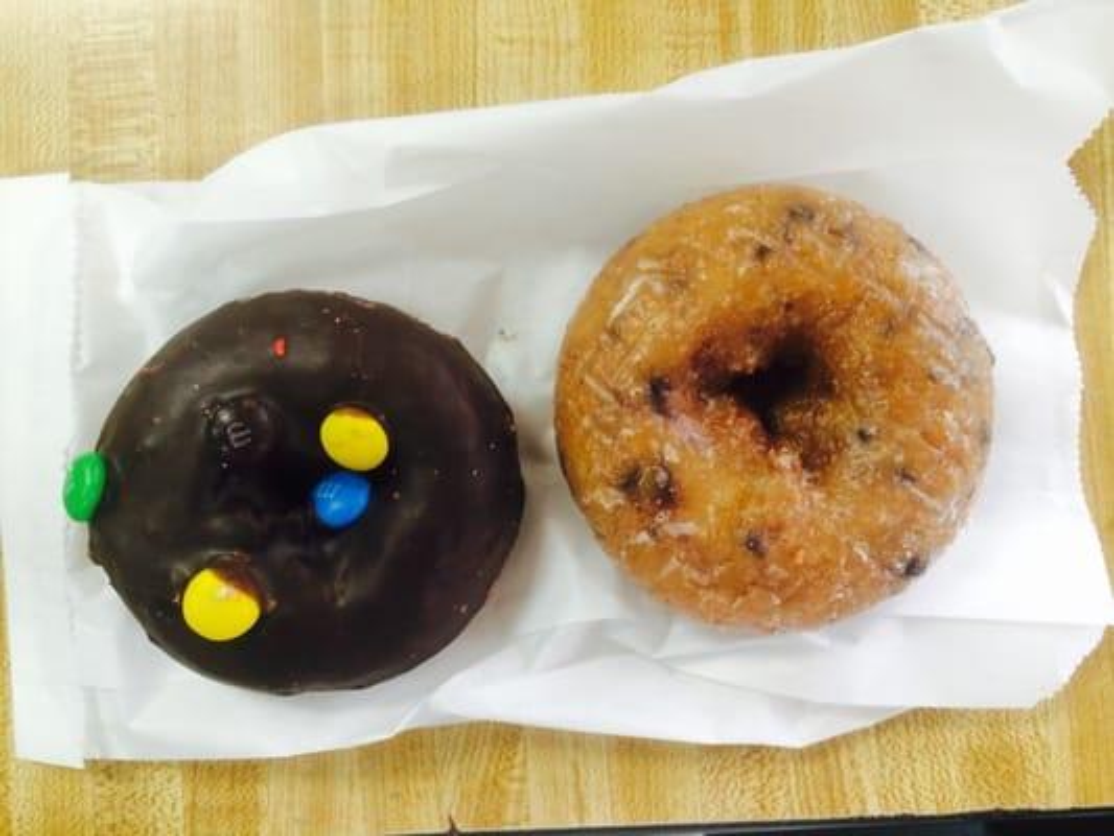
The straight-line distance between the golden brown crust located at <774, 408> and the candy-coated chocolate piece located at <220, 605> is 10.8cm.
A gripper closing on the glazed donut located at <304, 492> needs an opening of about 8.2cm.
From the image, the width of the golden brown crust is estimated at 8.0cm.
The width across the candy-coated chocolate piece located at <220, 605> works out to 1.4cm.
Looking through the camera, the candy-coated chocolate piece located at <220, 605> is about 34.3cm away.
